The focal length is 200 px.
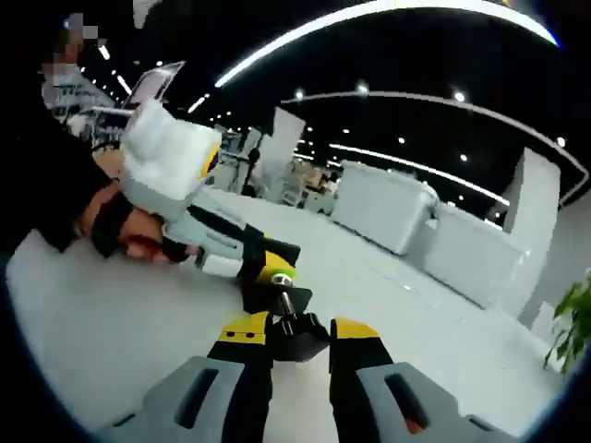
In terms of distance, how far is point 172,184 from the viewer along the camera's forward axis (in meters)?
0.10

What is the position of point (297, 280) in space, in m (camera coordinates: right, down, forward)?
(-0.007, 0.072, 0.235)

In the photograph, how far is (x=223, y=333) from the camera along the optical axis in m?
0.08

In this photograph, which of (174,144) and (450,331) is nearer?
(174,144)

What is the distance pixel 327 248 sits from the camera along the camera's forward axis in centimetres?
41.8

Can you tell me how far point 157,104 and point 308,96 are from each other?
14.399 feet

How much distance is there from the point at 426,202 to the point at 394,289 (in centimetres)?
43.9

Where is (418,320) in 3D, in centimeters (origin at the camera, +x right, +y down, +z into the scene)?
(17.1, 14.7, 22.6)

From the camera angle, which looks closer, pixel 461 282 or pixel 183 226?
pixel 183 226

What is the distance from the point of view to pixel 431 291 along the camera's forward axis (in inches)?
15.41

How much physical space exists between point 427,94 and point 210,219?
10.748ft

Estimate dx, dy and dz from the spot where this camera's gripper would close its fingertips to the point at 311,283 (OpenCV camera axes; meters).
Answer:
(-0.001, 0.023, 0.111)

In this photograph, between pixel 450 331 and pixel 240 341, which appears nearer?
pixel 240 341

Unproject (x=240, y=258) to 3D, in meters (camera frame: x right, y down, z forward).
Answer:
(-0.049, 0.029, 0.145)

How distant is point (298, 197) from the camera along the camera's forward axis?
3327 millimetres

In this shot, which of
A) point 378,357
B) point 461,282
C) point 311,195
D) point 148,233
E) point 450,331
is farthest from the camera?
point 311,195

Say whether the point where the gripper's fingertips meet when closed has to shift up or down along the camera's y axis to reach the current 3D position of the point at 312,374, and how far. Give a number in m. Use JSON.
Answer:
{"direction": "down", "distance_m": 0.048}

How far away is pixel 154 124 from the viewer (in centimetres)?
8.2

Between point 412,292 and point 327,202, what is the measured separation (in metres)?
2.84

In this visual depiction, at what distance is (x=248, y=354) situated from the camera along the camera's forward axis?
2.54 inches

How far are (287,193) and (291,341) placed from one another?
3.52m

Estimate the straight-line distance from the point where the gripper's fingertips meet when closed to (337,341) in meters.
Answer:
0.05

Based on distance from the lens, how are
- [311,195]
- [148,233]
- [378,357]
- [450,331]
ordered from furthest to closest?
[311,195] → [450,331] → [148,233] → [378,357]

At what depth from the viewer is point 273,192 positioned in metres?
3.64

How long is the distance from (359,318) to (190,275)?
18.2 cm

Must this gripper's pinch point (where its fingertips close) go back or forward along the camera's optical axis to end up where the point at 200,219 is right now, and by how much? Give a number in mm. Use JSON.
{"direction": "forward", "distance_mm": 28}

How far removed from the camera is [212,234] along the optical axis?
0.14 metres
